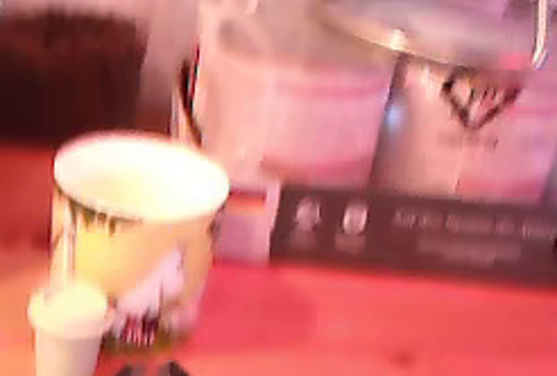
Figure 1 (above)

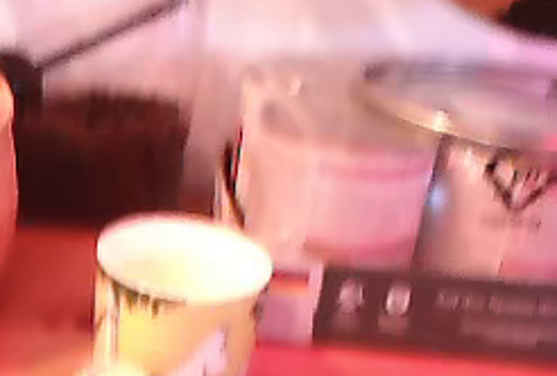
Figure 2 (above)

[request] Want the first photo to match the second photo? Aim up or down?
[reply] Up
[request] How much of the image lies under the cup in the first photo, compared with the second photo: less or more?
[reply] More
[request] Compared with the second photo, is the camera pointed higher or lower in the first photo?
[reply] Lower
